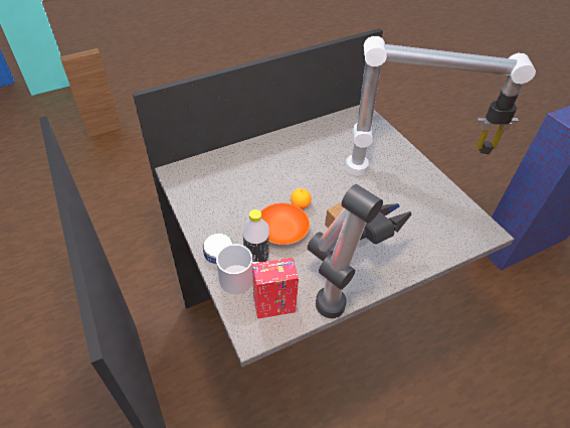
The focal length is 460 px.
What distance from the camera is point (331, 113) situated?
5.666 ft

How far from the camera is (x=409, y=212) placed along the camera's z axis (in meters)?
1.20

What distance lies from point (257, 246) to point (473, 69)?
72.7 cm

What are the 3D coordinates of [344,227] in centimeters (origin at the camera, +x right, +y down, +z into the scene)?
(12.5, 2.7, 98.7)

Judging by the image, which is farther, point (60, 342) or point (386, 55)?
point (60, 342)

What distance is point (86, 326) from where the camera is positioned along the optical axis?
82.2cm

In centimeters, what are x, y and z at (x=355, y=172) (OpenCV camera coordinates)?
(22.6, -13.4, 149.9)

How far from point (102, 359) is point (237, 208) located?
691 mm

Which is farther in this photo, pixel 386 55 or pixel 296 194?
pixel 296 194

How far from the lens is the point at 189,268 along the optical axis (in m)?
1.99

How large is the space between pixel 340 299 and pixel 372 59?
0.62 m

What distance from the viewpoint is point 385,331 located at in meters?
2.17

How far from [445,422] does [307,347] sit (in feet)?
2.01

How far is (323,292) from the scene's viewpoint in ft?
3.88

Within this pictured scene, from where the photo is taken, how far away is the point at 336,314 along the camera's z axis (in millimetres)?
1160

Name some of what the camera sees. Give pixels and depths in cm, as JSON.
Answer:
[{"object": "bottle", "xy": [256, 237], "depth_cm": 116.3}, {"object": "box", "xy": [274, 287], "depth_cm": 107.1}, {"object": "can", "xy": [215, 246], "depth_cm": 126.4}, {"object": "mug", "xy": [235, 263], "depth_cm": 125.6}]

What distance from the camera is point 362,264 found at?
4.220ft

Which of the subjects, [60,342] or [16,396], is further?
[60,342]
